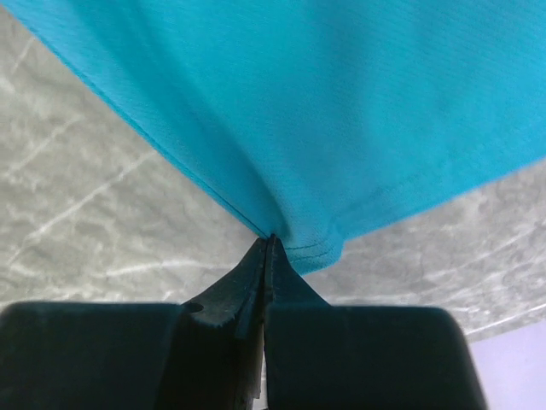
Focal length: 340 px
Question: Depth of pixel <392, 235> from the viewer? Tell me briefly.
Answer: Close to 0.166 meters.

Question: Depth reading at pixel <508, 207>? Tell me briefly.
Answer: 0.165 meters or so.

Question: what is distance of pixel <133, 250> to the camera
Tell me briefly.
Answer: Approximately 0.147 meters.

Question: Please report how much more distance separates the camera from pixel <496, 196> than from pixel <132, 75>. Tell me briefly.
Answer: 0.066 meters.

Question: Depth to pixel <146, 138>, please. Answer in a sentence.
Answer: I'd estimate 0.108 meters.

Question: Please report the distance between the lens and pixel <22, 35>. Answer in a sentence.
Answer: The camera is 0.083 meters from pixel <22, 35>.

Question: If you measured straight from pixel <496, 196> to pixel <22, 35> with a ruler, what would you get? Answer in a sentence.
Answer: The distance is about 0.187 meters.

